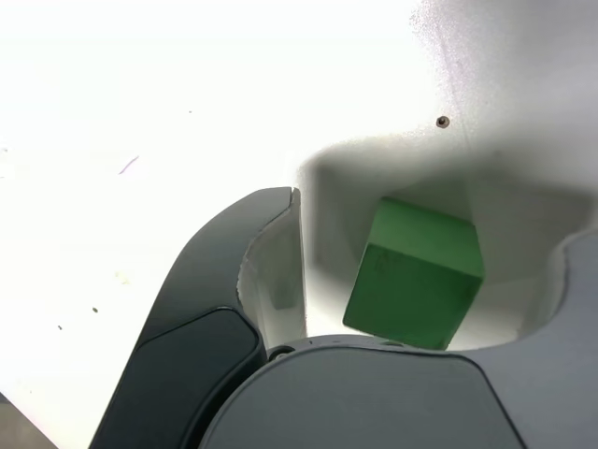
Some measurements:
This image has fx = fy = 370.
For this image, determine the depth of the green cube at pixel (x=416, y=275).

12.5 centimeters.

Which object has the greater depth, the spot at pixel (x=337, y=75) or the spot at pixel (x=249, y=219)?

The spot at pixel (x=337, y=75).

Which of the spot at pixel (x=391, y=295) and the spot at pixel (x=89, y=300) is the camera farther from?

The spot at pixel (x=89, y=300).

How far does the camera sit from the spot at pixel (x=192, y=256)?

8.9 centimeters.

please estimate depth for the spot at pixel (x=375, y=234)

13.0 centimeters.

